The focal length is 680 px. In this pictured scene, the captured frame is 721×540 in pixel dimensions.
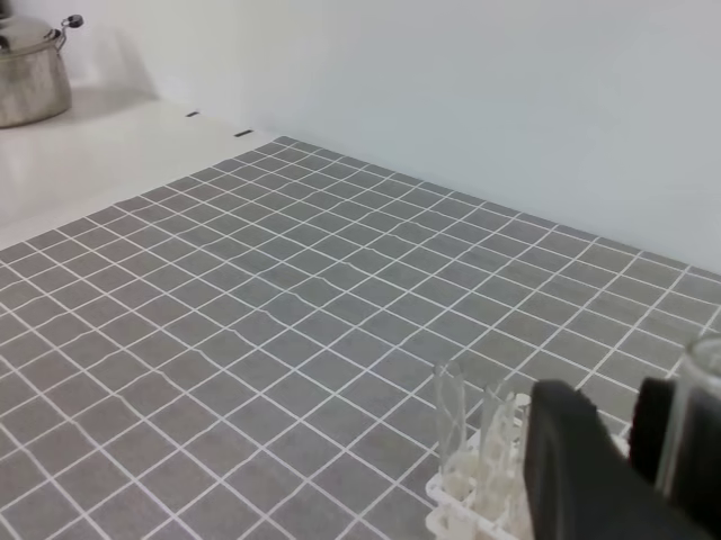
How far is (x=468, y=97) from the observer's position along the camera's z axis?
783 millimetres

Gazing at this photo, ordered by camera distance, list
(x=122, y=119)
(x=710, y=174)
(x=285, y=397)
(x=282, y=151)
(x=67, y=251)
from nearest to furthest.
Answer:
(x=285, y=397) < (x=710, y=174) < (x=67, y=251) < (x=282, y=151) < (x=122, y=119)

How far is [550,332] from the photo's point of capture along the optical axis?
0.606 m

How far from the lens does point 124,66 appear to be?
50.45 inches

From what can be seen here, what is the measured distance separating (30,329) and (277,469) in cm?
29.7

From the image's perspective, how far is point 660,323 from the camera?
0.613 metres

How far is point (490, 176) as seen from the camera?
811 mm

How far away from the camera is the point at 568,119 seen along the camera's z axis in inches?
27.98

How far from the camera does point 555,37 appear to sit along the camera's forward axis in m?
0.681

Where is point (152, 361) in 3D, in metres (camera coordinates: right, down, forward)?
(-0.167, 0.062, 0.586)

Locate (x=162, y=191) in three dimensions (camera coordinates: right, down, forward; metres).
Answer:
(-0.238, -0.125, 0.883)

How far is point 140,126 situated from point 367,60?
448 mm

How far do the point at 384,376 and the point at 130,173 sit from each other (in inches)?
22.09

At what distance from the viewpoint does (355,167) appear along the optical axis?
36.53 inches

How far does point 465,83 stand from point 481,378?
376 millimetres

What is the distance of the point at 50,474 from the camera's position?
48.1cm

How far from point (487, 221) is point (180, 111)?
643mm

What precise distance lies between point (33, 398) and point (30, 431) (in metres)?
0.039

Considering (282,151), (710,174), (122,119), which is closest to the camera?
(710,174)

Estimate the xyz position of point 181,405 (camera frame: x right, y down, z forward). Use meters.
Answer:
(-0.130, 0.091, 0.538)

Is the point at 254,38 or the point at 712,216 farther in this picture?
the point at 254,38

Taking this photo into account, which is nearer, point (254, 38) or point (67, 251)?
point (67, 251)

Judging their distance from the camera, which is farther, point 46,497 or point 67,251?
point 67,251
